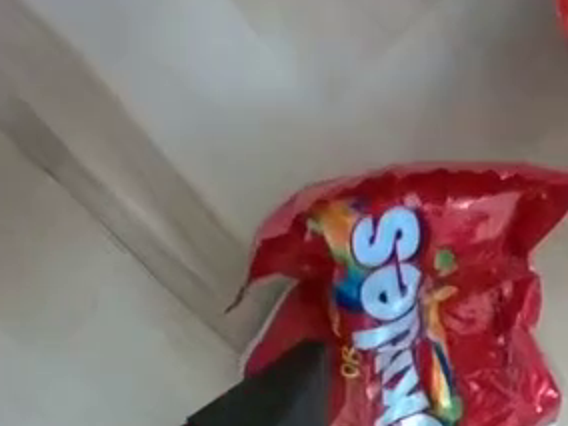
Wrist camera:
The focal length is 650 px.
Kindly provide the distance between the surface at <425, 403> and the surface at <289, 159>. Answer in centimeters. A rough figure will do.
approximately 5 cm
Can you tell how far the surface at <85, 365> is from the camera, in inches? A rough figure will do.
approximately 6 in
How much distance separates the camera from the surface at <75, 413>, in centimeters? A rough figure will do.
approximately 16 cm
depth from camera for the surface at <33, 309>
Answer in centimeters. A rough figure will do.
approximately 15 cm
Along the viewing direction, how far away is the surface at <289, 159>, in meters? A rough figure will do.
approximately 0.13 m
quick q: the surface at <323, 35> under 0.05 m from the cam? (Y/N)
N
